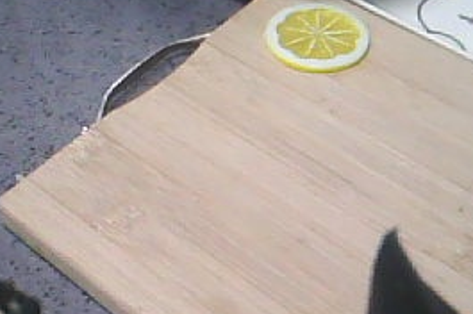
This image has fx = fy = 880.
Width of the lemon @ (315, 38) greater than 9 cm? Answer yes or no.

no

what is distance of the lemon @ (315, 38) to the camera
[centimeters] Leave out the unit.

49.5

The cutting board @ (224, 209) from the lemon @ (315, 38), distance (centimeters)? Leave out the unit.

13.0

